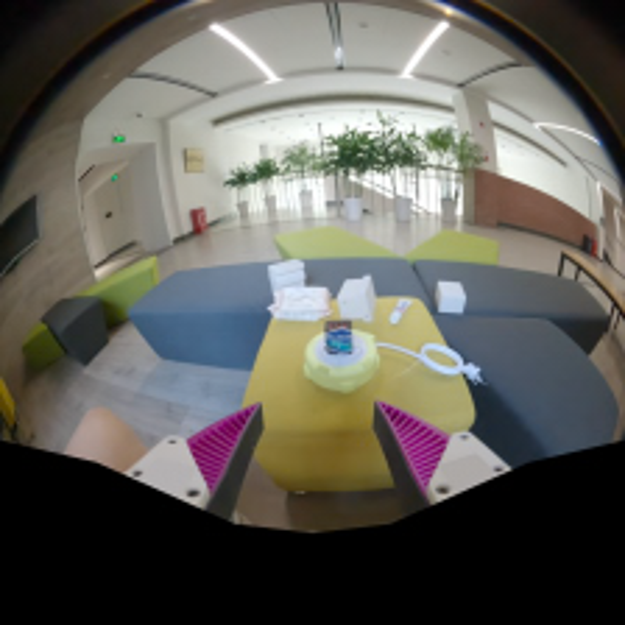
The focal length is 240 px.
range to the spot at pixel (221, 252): 3276 millimeters
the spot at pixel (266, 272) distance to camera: 1069 millimeters
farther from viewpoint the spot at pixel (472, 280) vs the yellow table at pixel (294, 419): The spot at pixel (472, 280)
